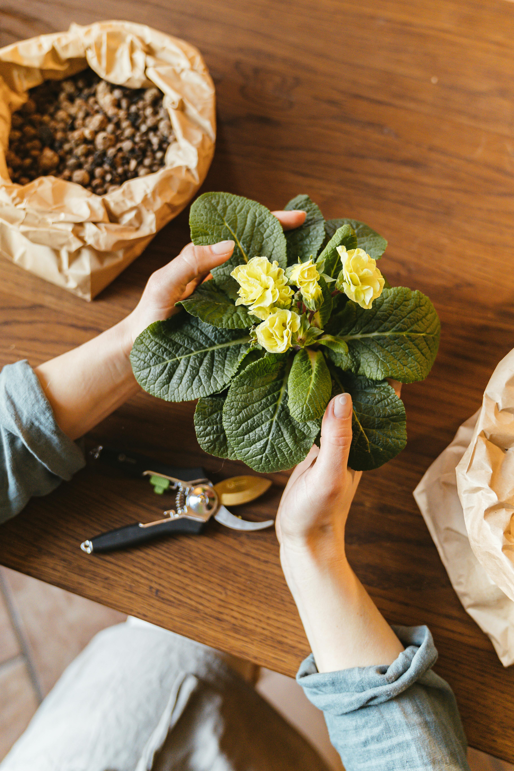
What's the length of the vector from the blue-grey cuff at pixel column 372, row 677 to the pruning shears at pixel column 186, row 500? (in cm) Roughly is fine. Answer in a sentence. The distance is about 24 cm.
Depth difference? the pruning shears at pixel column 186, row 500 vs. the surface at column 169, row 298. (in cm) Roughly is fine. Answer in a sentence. It's 8 cm deeper.
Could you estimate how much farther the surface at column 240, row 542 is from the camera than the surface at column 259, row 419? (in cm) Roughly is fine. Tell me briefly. 15 cm more distance.
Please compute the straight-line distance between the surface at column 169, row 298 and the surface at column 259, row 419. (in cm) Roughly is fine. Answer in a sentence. The distance is about 14 cm.
